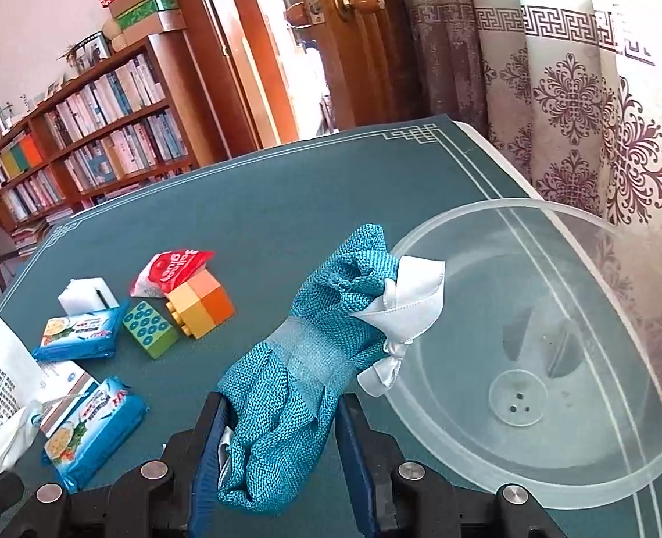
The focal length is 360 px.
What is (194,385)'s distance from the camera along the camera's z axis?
22.3cm

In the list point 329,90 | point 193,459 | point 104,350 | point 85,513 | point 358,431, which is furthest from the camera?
point 329,90

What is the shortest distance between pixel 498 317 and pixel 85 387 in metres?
0.302

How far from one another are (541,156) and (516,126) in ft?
0.585

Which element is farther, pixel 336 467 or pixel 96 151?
pixel 96 151

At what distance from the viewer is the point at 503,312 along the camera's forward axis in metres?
0.220

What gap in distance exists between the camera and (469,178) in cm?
36.3

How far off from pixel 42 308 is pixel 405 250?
44.6cm

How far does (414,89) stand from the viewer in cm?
88.8

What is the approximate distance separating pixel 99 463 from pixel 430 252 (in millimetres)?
273

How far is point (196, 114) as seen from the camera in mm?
1214

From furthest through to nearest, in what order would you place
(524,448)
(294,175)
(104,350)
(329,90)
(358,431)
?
1. (329,90)
2. (294,175)
3. (104,350)
4. (524,448)
5. (358,431)

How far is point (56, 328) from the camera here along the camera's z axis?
0.247m

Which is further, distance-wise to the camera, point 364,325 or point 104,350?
point 104,350

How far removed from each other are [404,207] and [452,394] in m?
0.202

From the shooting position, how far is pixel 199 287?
0.844ft

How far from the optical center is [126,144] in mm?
1272

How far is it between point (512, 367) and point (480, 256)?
0.096 m

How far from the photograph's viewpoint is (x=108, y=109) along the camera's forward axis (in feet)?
3.856

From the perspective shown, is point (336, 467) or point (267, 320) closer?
point (336, 467)

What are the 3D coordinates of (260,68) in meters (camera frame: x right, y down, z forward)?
(-0.423, -1.374, 2.125)

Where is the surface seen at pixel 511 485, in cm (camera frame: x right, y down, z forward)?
(4.6, 5.0, 6.8)

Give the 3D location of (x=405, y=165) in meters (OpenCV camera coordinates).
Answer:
(0.091, -0.124, 0.410)
